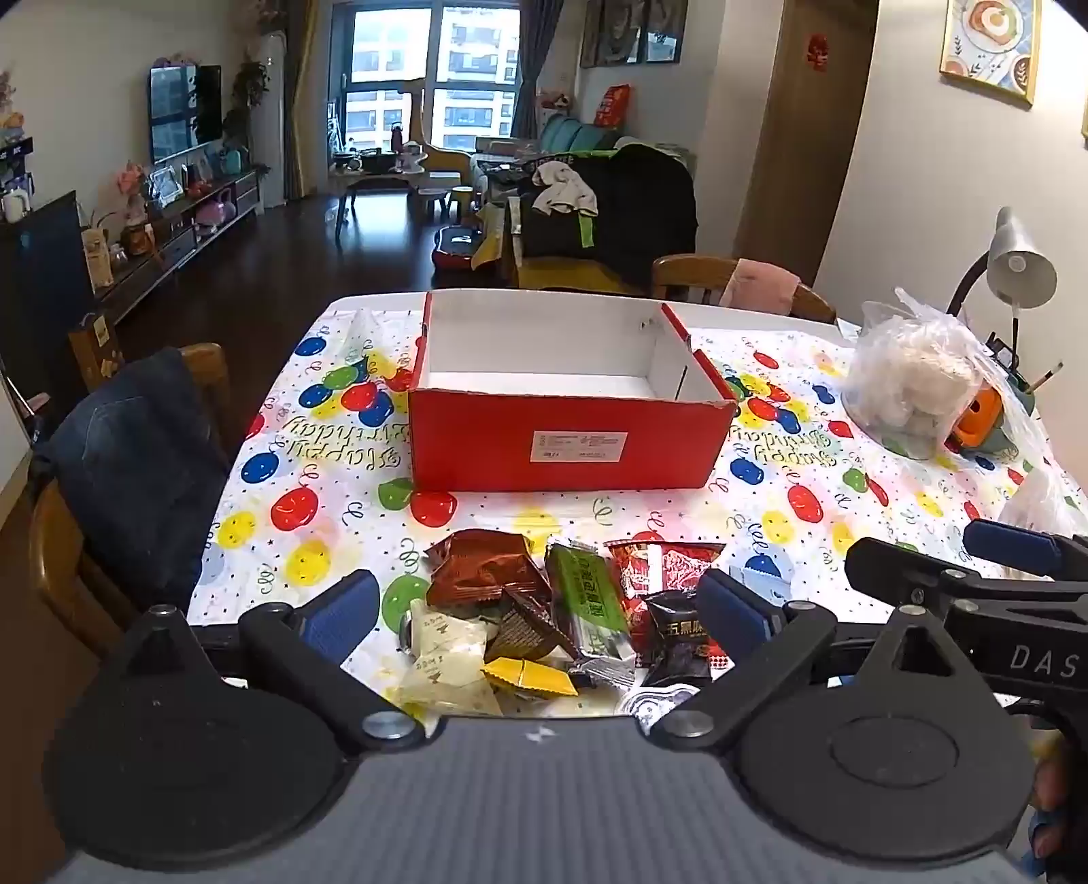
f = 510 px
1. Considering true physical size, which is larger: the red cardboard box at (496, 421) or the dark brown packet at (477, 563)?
The red cardboard box
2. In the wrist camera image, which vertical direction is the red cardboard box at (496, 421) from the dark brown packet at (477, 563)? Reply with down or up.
Up
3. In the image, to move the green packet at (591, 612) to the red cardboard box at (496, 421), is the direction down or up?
Up
